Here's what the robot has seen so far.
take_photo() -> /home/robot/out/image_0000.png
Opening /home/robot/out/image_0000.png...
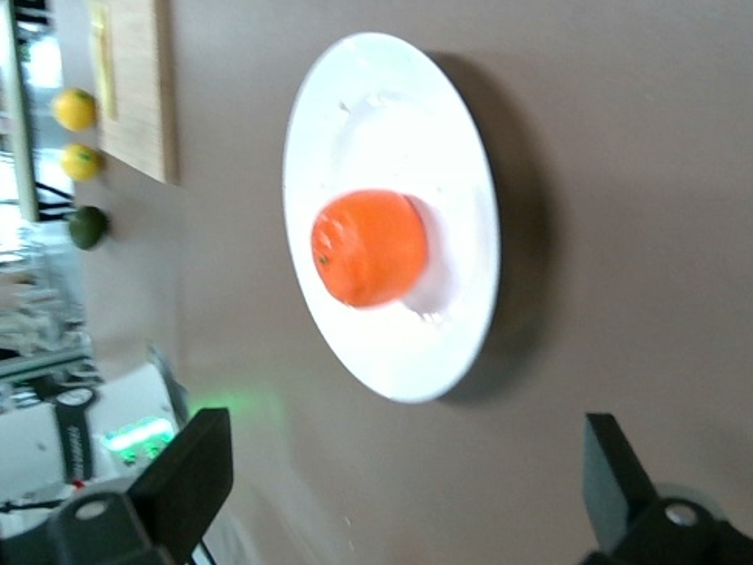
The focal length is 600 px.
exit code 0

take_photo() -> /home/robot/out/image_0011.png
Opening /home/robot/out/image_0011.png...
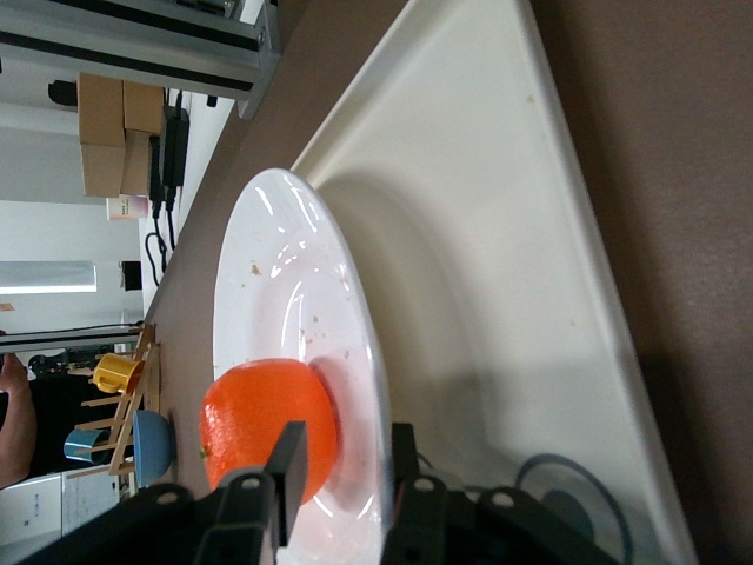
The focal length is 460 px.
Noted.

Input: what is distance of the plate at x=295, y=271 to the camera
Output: 0.258 m
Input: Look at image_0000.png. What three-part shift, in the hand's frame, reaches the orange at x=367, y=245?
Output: 0.036 m to the left, then 0.016 m up, then 0.188 m forward
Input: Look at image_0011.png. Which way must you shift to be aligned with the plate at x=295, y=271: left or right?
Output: left
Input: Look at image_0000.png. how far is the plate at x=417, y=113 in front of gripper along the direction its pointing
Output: 0.213 m
